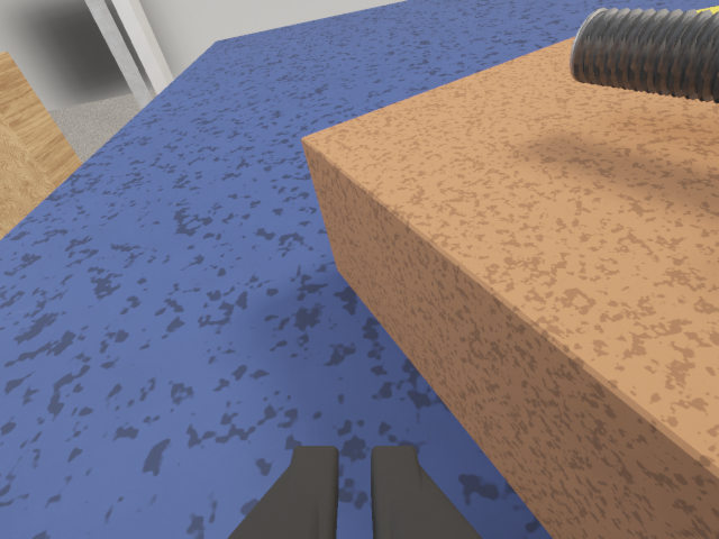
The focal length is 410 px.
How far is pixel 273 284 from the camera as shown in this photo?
0.723 ft

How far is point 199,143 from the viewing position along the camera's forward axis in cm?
40.9

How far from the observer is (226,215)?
0.288 m

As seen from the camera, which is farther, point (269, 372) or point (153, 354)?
point (153, 354)

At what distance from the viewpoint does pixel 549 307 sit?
81 mm

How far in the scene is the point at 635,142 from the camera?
0.122 meters

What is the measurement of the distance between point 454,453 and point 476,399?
29 millimetres

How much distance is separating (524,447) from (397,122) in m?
0.124

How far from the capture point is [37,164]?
1430 mm

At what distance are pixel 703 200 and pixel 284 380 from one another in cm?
14.9

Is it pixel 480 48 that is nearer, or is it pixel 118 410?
pixel 118 410

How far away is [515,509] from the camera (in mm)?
121

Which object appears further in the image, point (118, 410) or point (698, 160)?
point (118, 410)

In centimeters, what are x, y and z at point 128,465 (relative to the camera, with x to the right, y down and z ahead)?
(-8.7, 7.4, 15.4)

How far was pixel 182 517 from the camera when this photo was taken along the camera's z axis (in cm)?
13.7

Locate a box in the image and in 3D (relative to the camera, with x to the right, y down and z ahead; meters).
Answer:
[548,282], at (0.040, 0.003, 0.086)

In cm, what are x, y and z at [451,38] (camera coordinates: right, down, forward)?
(12.1, -30.6, 54.2)

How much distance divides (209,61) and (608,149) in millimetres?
758
